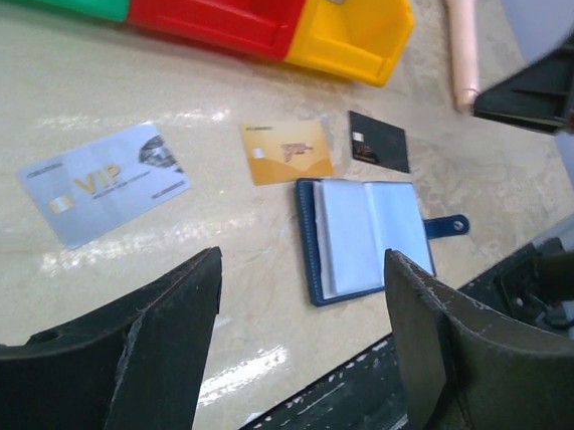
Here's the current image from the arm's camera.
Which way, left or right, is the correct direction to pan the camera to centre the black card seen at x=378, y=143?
right

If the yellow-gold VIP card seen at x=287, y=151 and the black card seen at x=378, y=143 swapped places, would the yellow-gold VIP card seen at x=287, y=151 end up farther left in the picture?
no

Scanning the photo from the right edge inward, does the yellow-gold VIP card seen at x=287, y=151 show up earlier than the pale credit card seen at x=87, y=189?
yes

